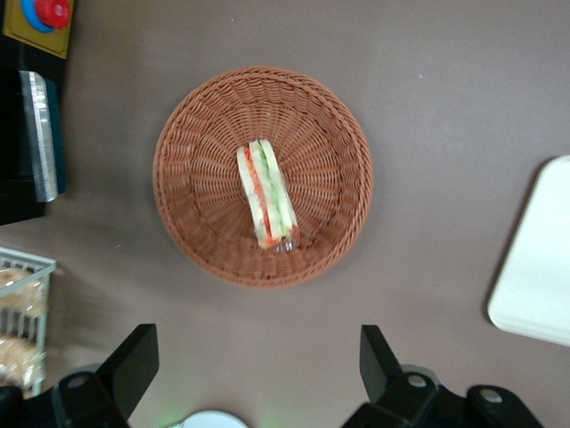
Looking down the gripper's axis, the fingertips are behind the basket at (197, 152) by 36.1 cm.
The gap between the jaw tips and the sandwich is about 26.4 cm.
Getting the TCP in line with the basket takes 11.7 cm to the left and 9.1 cm up.
